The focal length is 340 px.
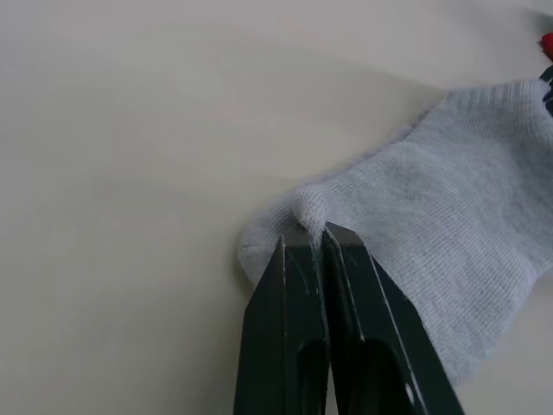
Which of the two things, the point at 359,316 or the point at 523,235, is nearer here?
the point at 359,316

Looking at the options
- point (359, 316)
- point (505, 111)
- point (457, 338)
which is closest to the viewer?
point (359, 316)

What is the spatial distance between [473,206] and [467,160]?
24 mm

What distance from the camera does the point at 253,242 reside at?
0.106 m

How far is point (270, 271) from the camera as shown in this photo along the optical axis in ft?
0.223

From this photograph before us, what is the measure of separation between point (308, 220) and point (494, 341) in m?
0.068

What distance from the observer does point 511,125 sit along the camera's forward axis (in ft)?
0.449

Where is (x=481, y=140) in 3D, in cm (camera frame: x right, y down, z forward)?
(8.6, -2.7, 14.1)

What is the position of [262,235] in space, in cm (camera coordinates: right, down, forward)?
(-0.4, 0.9, 10.5)

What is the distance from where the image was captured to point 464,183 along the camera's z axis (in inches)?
4.87

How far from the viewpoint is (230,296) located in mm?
106

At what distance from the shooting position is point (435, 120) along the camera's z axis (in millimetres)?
146

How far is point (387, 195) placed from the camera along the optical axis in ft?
0.386

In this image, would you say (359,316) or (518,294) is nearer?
(359,316)

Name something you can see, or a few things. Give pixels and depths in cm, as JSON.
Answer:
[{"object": "socks", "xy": [441, 225], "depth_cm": 10.9}]

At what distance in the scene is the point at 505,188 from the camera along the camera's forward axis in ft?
0.426

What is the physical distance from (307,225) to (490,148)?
9.9 centimetres
